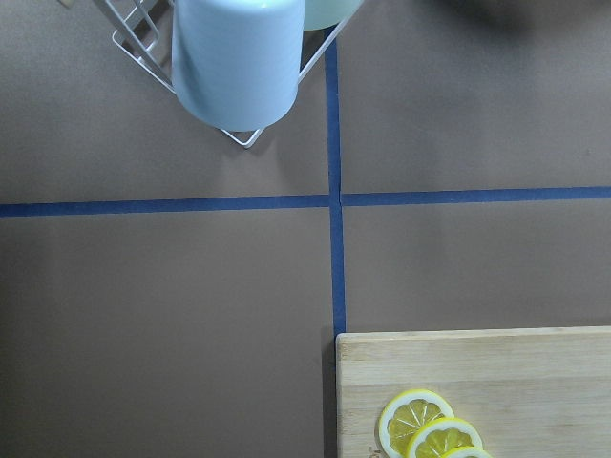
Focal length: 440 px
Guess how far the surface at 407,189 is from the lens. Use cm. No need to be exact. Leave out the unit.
35
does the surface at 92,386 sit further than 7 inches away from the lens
yep
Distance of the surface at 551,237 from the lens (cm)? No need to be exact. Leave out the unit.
36
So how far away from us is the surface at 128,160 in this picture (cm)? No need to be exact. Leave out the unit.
35
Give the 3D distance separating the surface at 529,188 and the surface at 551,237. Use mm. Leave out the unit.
43
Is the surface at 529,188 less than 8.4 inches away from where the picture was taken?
nope
